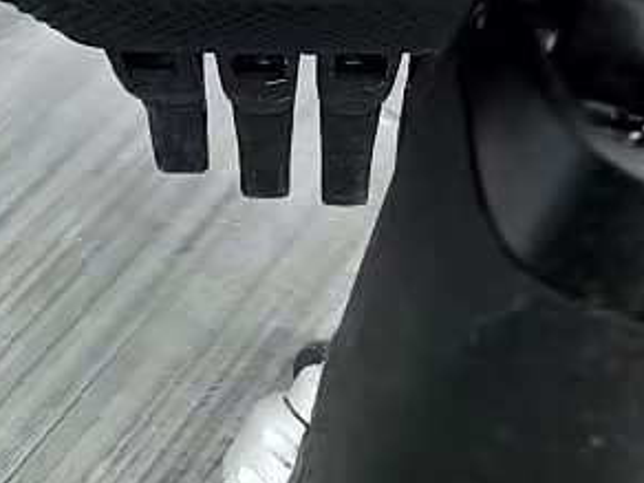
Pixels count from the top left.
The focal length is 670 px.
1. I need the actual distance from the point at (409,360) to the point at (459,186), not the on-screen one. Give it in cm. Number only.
2.1
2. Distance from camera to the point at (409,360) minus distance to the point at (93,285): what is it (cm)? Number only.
-46.3
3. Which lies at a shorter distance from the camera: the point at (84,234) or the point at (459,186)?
point at (459,186)
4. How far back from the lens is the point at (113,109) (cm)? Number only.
54.7
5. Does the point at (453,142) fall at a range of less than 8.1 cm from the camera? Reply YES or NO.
YES
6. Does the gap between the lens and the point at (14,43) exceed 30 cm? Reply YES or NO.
YES
